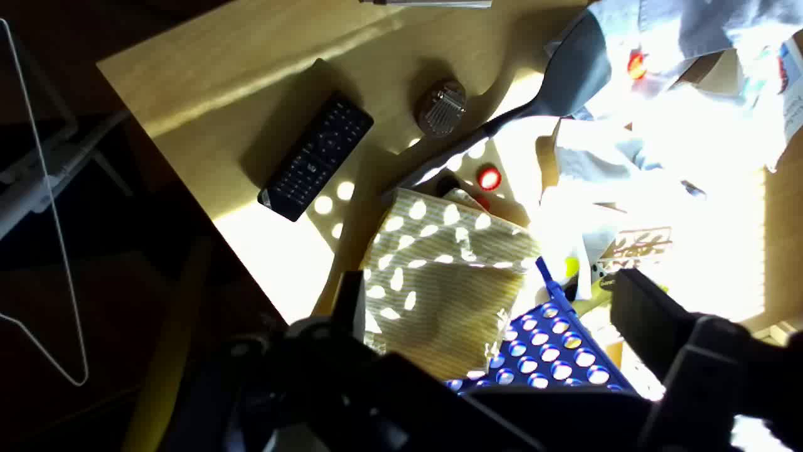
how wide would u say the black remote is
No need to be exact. roughly 5 cm
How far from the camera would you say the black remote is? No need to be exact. I'd say 51 cm.
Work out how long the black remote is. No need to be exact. Estimated 16 cm.
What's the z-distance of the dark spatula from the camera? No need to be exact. I'd estimate 51 cm.
